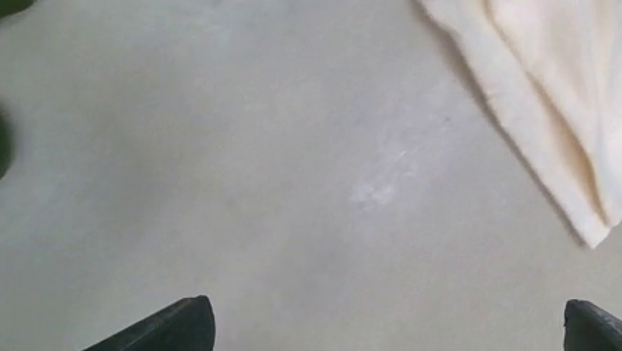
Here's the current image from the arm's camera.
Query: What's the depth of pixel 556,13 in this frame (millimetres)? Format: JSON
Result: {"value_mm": 301}
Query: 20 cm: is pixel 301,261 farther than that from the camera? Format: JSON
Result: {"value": true}
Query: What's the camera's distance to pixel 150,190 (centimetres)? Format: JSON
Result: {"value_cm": 27.0}
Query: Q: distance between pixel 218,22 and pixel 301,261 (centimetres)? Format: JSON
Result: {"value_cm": 11.0}
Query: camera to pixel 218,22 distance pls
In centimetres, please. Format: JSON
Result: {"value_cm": 26.7}
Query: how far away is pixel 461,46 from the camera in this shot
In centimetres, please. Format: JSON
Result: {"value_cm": 29.3}
